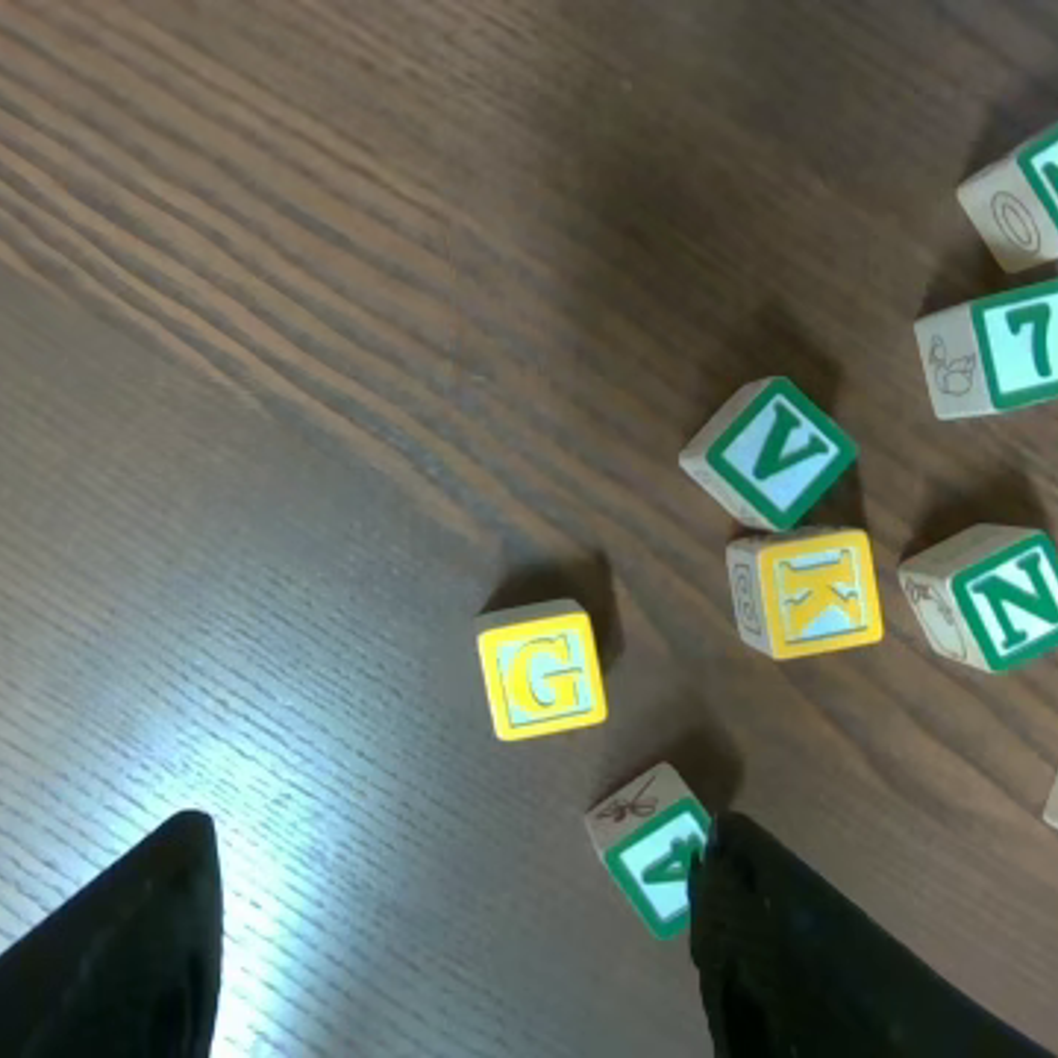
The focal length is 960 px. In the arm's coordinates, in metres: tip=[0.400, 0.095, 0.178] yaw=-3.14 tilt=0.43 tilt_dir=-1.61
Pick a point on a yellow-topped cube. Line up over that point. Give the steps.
Yellow-topped cube: pixel (539, 650)
Spot straight below the gripper: (433, 630)
Error right in the image: about 0.028 m
Error up in the image: about -0.001 m
Image right, in the arm's axes = (cos(yaw), sin(yaw)) = (cos(-3.14), sin(-3.14)) = (-1.000, -0.002)
Image up, in the arm's axes = (-sin(yaw), cos(yaw)) = (0.002, -1.000)
Move = error right * image right + error up * image up = 0.028 * (-1.000, -0.002) + (-0.001) * (0.002, -1.000) = (-0.028, 0.001) m
Goal = tip + move = (0.400, 0.095) + (-0.028, 0.001) = (0.372, 0.096) m
Length of the move = sqrt((-0.028)^2 + 0.001^2) = 0.028 m
Lined up already (within 0.02 m)? 0.028 >= 0.02, so no
